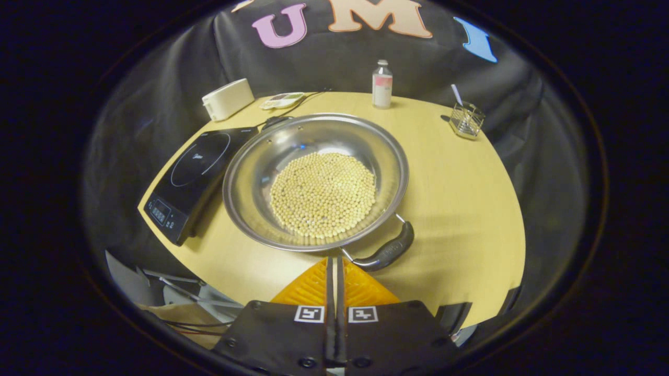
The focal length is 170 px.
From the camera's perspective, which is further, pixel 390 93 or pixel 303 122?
pixel 390 93

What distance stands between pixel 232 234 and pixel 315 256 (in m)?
0.130

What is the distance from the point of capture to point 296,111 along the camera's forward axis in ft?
1.407

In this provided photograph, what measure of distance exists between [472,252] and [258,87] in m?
0.935

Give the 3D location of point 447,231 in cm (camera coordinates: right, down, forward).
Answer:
(14.8, 5.9, 18.0)

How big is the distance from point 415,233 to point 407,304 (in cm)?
13.8

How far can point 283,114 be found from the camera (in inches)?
16.73

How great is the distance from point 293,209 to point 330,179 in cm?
7.0

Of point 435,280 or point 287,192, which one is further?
point 287,192

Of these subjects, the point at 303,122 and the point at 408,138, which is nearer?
the point at 303,122

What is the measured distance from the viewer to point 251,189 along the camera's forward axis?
219mm

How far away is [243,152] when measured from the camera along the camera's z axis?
0.222 meters

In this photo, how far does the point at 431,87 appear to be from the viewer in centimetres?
38.5

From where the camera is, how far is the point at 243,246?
0.194 m

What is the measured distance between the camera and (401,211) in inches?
8.24

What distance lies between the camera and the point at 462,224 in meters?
0.182

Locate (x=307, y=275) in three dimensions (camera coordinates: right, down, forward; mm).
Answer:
(-20, 69, 107)

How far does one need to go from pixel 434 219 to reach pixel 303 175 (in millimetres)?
200

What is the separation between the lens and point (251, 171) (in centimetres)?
23.0

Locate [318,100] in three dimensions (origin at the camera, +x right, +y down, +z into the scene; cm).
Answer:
(-5.7, -34.2, 47.2)

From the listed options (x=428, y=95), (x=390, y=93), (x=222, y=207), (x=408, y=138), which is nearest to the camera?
(x=222, y=207)

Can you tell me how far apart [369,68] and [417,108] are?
9.08 inches

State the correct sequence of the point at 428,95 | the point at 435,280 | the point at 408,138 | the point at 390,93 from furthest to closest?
the point at 428,95 > the point at 390,93 > the point at 408,138 > the point at 435,280
